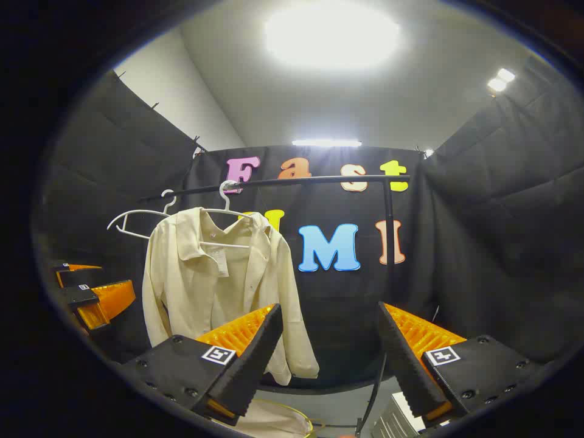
In the real scene, the point at (464, 279) and the point at (306, 253) are separated by 84.9 cm, point to point.
With the point at (278, 275) set to zero depth, the point at (464, 279) sits at 9.8 cm.
From the camera's viewpoint, the farther of the point at (337, 120) and the point at (380, 257) is the point at (337, 120).
The distance separating the point at (442, 190) and the point at (380, 257) is roughly 57.6 cm.
